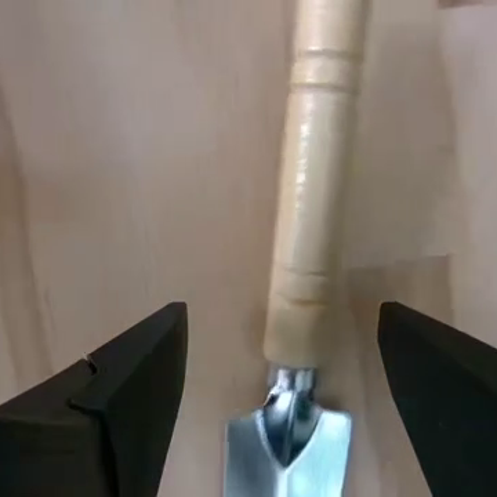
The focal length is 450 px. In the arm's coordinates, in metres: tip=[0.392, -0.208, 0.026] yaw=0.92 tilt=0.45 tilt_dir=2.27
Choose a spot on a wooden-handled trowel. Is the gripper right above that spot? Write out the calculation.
Wooden-handled trowel: at (287, 441)
Going straight down, the gripper lands at: (280, 328)
Offset right in the picture ~ 0.003 m
Offset up in the picture ~ -0.030 m
Picture right, in the arm's axes = (cos(yaw), sin(yaw)) = (cos(0.92), sin(0.92)) = (0.606, 0.796)
Picture up, in the arm's axes = (-sin(yaw), cos(yaw)) = (-0.796, 0.606)
Move = offset right * picture right + offset up * picture up = 0.003 * (0.606, 0.796) + (-0.030) * (-0.796, 0.606) = (0.026, -0.016) m
Target = tip + move = (0.392, -0.208) + (0.026, -0.016) = (0.418, -0.224) m
Length of the move = sqrt(0.026**2 + (-0.016)**2) = 0.031 m
Lined up (within 0.02 m)? 0.031 >= 0.02, so no
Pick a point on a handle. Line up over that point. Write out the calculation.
Handle: at (293, 312)
Going straight down, the gripper lands at: (280, 328)
Offset right in the picture ~ 0.003 m
Offset up in the picture ~ 0.005 m
Picture right, in the arm's axes = (cos(yaw), sin(yaw)) = (cos(0.92), sin(0.92)) = (0.606, 0.796)
Picture up, in the arm's axes = (-sin(yaw), cos(yaw)) = (-0.796, 0.606)
Move = offset right * picture right + offset up * picture up = 0.003 * (0.606, 0.796) + 0.005 * (-0.796, 0.606) = (-0.002, 0.005) m
Target = tip + move = (0.392, -0.208) + (-0.002, 0.005) = (0.390, -0.203) m
Length of the move = sqrt((-0.002)**2 + 0.005**2) = 0.005 m
Lined up already (within 0.02 m)? 0.005 < 0.02, so yes
